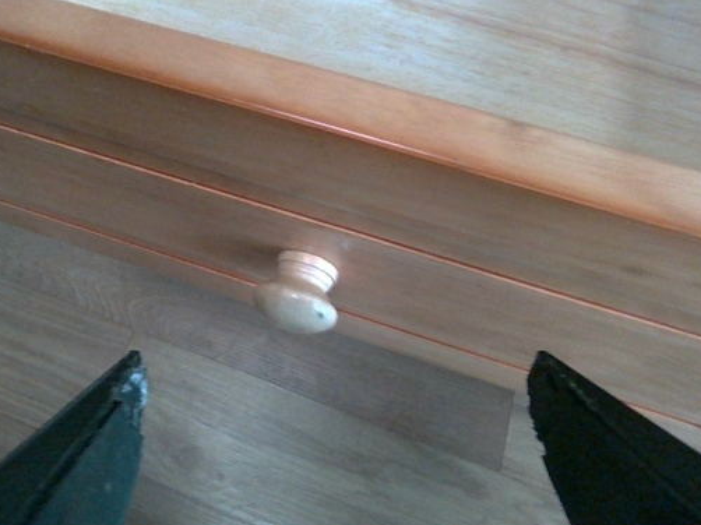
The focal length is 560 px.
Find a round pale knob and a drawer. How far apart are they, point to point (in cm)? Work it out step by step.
Round pale knob: pixel (295, 302), depth ≈ 15.4 cm
Drawer: pixel (400, 288), depth ≈ 16.0 cm
Difference across the image ≈ 3.1 cm
Depth difference = 16.0 - 15.4 = 0.6 cm
Total distance = √(difference across the image² + depth difference²) = √(3.1² + 0.6²) = 3.2 cm
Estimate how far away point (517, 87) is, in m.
0.24
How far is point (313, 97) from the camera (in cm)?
10.7
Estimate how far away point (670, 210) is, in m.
0.10
